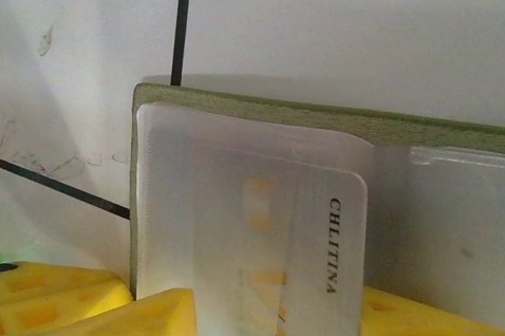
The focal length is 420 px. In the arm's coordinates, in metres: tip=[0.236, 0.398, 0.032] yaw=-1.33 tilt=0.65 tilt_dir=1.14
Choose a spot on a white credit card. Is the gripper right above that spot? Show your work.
White credit card: at (328, 279)
Where the gripper would land: (270, 303)
Offset right in the image ≈ 0.015 m
Offset up in the image ≈ 0.009 m
Image right, in the arm's axes = (cos(yaw), sin(yaw)) = (cos(-1.33), sin(-1.33)) = (0.238, -0.971)
Image up, in the arm's axes = (-sin(yaw), cos(yaw)) = (0.971, 0.238)
Move = offset right × image right + offset up × image up = 0.015 × (0.238, -0.971) + 0.009 × (0.971, 0.238) = (0.012, -0.012) m
Goal = tip + move = (0.236, 0.398) + (0.012, -0.012) = (0.248, 0.386) m
Length of the move = √(0.012² + (-0.012)²) = 0.017 m
Lined up (within 0.02 m)? 0.017 < 0.02, so yes
